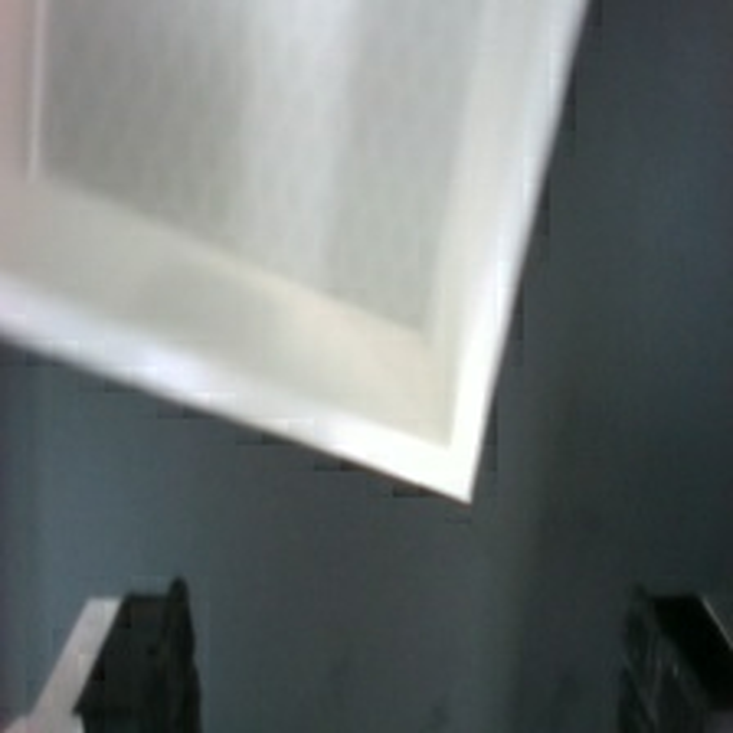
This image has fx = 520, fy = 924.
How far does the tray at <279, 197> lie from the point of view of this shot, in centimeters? 12.5cm
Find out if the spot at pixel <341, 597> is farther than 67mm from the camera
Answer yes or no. yes
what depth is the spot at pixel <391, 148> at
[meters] 0.124m
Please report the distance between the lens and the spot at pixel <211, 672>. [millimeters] 152mm
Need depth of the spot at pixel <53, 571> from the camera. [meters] 0.144m
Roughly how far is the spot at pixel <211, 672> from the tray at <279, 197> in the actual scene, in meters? 0.082m
